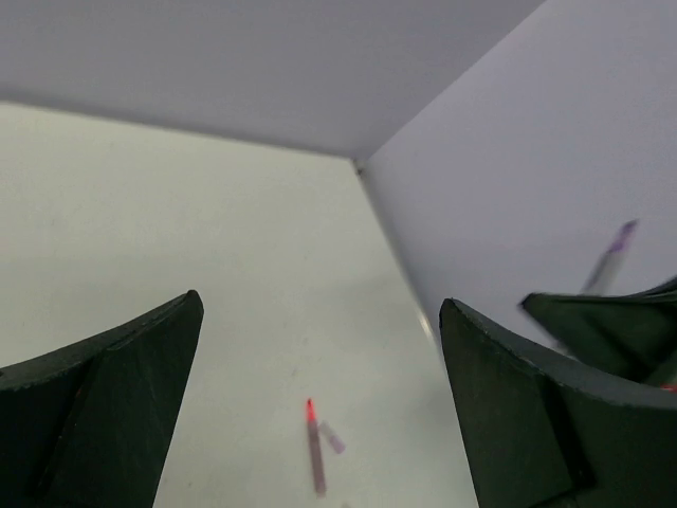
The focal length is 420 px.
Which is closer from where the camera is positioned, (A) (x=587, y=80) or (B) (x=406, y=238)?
(A) (x=587, y=80)

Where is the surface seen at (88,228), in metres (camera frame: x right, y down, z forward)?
(-0.260, -0.030, 0.430)

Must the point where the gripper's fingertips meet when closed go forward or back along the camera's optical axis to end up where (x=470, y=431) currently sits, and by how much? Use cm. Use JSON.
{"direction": "back", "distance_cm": 3.3}

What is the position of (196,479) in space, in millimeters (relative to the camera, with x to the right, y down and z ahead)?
(-133, 211, 387)

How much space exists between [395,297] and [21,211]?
0.525 metres

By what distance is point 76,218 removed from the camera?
1.400ft

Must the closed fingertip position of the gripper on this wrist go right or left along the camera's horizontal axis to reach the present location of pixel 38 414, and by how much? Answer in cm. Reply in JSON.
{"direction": "left", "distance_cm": 4.4}

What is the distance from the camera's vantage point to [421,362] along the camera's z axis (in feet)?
2.217

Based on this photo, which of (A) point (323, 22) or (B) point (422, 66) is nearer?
(A) point (323, 22)

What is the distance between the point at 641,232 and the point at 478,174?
25.3cm

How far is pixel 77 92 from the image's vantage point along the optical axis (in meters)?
0.471

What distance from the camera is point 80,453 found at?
8.0cm

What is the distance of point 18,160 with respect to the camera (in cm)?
41.6

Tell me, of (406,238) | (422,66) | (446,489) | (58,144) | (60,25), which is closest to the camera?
(60,25)

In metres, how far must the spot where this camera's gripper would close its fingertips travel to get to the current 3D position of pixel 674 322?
0.231

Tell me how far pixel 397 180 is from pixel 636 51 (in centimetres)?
41.2

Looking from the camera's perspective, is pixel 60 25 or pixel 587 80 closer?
pixel 60 25

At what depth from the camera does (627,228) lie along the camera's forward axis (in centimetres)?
56.7

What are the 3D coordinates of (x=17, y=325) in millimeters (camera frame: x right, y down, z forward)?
(-276, 59, 353)

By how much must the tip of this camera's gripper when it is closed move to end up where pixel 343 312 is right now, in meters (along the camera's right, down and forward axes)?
(0.015, 0.065, 0.465)

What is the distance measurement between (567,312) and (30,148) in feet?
1.705

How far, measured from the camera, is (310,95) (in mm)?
623

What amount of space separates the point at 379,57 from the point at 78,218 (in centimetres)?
44.9

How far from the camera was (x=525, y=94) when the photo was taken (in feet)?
2.128

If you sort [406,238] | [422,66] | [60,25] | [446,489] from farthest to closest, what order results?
[406,238] > [422,66] > [446,489] > [60,25]

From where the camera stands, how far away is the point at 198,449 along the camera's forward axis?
40.1 centimetres

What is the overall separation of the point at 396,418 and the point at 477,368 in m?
0.515
